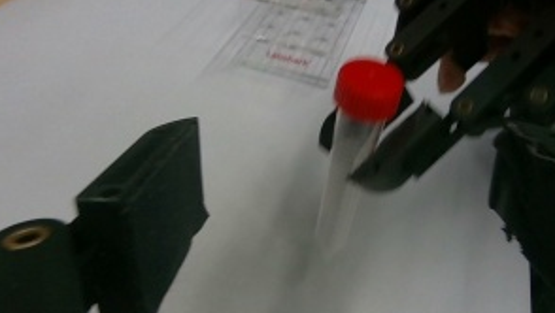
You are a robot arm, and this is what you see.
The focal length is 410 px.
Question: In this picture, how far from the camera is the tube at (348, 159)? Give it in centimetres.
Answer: The depth is 15.0 centimetres.

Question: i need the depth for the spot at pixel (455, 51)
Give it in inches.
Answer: 6.6 inches or so.

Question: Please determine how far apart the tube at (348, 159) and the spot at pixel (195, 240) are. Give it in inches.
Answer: That's roughly 5.6 inches.

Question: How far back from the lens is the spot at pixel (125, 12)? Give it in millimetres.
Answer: Maybe 414 millimetres.

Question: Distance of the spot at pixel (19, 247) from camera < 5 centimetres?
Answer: Nope

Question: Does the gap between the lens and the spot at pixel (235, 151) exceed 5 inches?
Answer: Yep

